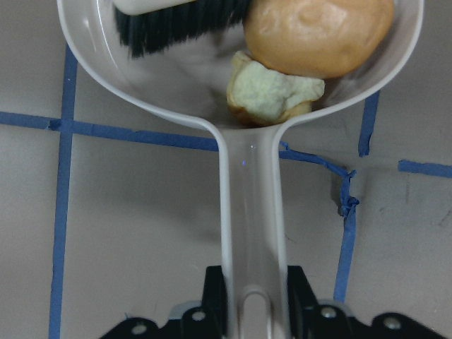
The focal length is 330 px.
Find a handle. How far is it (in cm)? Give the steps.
Location: (253, 238)
Edge pixels: (222, 236), (284, 232)
Size in the image = √((284 - 222)² + (236 - 232)²) = 62 px
Physical size ≈ 2.9 cm
Depth = focal length · physical size / size in the image = 330 · 2.9 / 62 = 15.4 cm
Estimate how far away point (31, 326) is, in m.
0.276
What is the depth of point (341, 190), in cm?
26.3
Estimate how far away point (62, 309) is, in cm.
27.5
